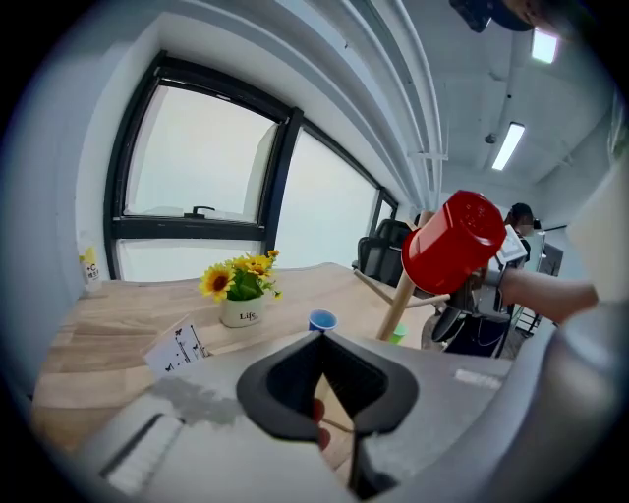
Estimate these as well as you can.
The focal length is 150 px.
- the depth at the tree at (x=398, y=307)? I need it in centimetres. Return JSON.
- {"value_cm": 17}
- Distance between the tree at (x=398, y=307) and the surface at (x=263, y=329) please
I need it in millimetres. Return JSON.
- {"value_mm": 332}
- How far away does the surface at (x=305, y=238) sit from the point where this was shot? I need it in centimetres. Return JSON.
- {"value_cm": 129}
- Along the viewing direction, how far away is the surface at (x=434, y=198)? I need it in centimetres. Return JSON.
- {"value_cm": 226}
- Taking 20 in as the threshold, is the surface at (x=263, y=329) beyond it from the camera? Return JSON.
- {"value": false}
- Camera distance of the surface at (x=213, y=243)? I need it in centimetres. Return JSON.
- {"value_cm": 76}
